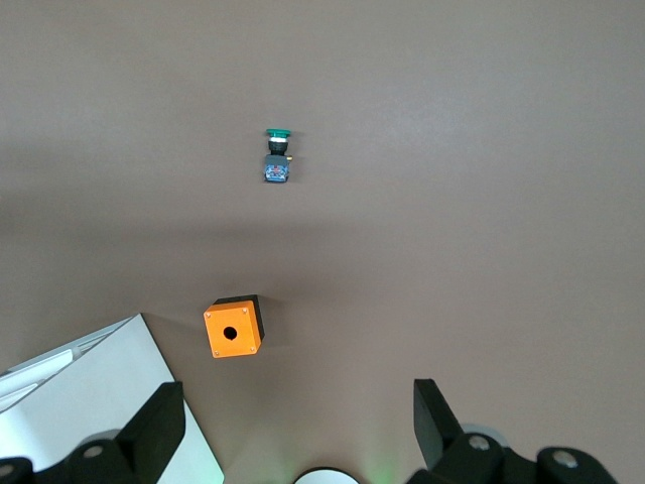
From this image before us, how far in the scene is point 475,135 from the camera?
1.927 feet

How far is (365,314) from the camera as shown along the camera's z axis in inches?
25.82

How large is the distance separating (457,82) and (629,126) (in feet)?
0.862

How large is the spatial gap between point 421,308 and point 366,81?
370 mm

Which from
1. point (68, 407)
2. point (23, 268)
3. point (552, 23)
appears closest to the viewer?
point (68, 407)

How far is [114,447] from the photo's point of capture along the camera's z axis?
0.106 meters

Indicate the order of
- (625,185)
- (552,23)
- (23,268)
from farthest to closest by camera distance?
(23,268)
(625,185)
(552,23)

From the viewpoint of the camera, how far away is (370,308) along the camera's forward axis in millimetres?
653

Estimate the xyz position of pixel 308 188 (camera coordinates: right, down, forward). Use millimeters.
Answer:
(-25, -88, 619)

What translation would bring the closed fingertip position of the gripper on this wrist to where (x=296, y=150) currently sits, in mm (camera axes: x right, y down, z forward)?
(-33, -204, 445)

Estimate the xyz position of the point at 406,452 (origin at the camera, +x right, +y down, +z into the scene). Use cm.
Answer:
(14.9, 38.0, 70.5)

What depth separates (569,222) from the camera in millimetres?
604

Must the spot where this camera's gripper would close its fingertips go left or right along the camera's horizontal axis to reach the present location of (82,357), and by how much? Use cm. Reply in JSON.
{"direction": "left", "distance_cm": 31.1}

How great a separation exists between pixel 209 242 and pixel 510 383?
1.856ft

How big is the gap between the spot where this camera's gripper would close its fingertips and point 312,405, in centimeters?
58.2

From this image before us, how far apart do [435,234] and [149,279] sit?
19.13 inches

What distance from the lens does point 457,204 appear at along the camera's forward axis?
610mm

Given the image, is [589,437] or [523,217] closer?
[523,217]

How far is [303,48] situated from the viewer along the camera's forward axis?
1.895ft

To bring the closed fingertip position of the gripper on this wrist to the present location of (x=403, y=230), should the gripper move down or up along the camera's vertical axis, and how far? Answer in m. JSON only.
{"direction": "up", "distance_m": 0.081}

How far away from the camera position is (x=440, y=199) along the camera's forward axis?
61.0cm

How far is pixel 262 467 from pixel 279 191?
52.0 centimetres

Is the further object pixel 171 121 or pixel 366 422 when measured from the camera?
pixel 366 422

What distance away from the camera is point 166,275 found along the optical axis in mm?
663

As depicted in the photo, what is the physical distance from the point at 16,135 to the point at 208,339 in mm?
458

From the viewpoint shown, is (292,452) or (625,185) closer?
(625,185)

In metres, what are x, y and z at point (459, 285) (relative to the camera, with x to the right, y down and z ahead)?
(0.219, 0.069, 0.636)
